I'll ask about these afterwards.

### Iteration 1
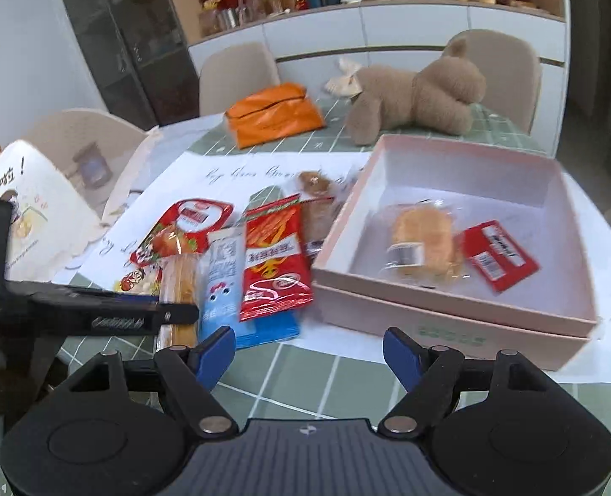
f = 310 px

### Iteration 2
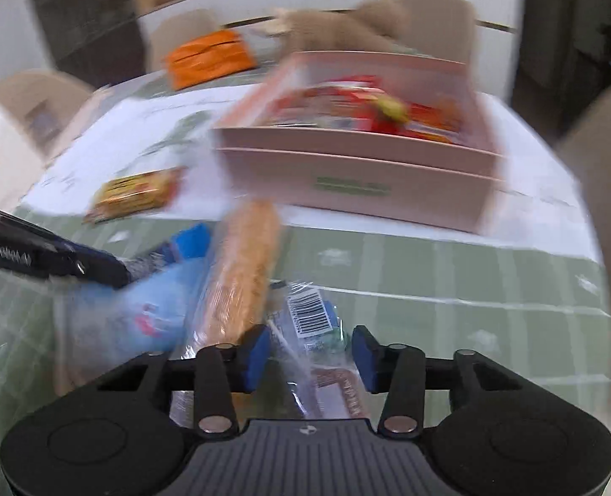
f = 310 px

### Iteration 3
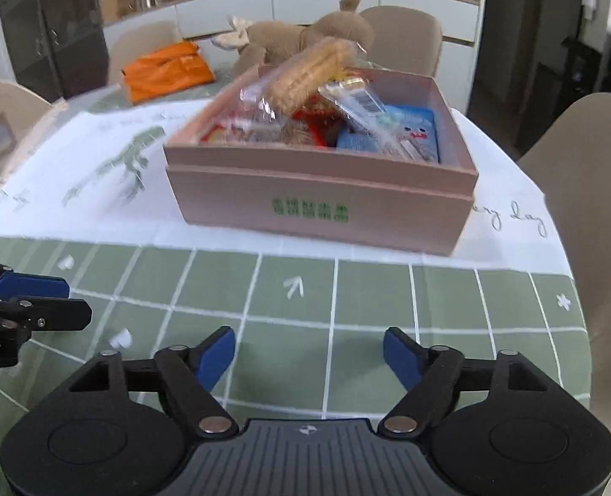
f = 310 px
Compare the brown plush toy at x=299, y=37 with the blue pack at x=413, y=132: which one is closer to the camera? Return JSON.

{"answer": "blue pack"}

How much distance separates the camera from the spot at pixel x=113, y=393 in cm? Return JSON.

{"answer_cm": 5.9}

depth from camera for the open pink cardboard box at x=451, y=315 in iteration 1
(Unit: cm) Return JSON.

{"answer_cm": 17.6}

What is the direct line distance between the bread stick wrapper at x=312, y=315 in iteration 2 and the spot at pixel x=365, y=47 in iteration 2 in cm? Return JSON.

{"answer_cm": 45.0}

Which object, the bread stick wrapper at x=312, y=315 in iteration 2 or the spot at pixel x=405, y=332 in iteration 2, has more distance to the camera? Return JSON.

{"answer": "spot at pixel x=405, y=332 in iteration 2"}

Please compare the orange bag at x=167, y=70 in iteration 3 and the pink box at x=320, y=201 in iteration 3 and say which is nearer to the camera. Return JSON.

{"answer": "pink box"}

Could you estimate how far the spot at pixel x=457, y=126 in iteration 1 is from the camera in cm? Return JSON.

{"answer_cm": 40.7}

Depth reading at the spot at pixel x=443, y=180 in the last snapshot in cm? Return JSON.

{"answer_cm": 16.2}

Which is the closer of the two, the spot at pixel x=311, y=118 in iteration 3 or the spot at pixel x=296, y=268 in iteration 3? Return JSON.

{"answer": "spot at pixel x=296, y=268 in iteration 3"}

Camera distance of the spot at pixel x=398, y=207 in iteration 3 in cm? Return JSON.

{"answer_cm": 18.0}

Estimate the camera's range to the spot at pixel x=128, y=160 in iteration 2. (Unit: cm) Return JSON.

{"answer_cm": 34.0}

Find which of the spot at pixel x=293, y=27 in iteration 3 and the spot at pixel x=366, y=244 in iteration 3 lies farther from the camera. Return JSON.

{"answer": "spot at pixel x=293, y=27 in iteration 3"}

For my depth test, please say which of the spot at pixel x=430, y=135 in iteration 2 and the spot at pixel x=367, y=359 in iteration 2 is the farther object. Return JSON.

{"answer": "spot at pixel x=430, y=135 in iteration 2"}

